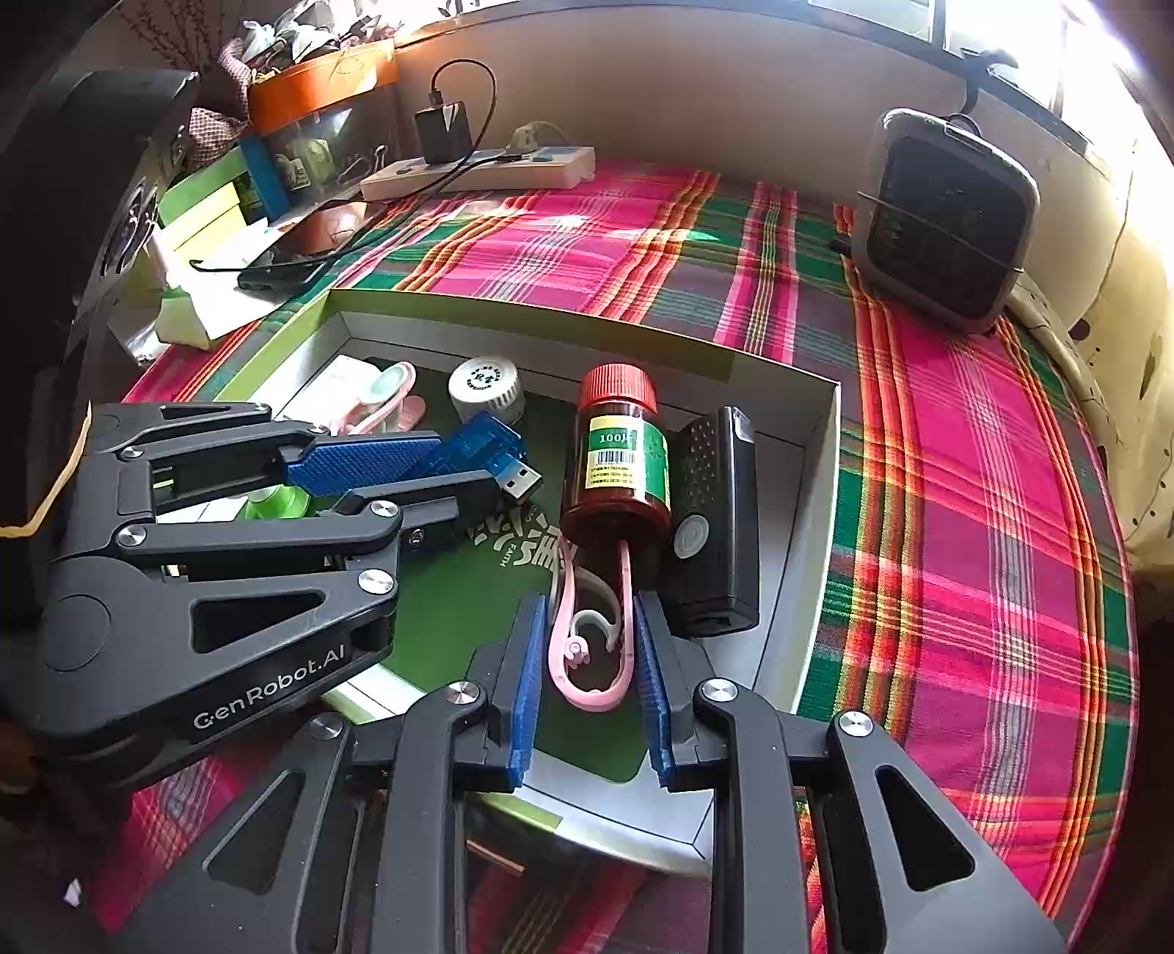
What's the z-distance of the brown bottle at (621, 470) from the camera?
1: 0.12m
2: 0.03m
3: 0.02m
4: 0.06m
1
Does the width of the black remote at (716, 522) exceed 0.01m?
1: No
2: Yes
2
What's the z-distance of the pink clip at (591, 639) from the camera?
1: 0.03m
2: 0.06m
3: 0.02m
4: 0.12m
4
